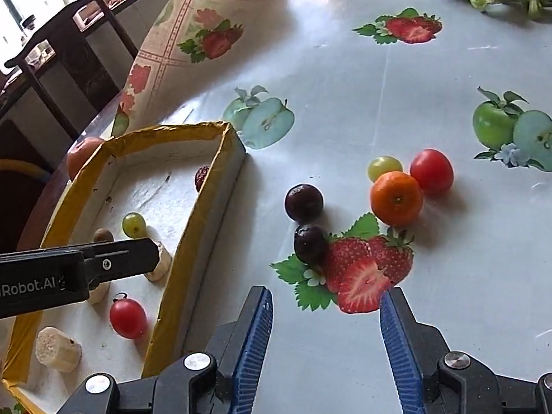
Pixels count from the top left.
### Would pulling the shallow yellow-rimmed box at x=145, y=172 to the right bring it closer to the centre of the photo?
Yes

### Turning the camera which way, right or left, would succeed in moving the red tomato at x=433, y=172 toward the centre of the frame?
Right

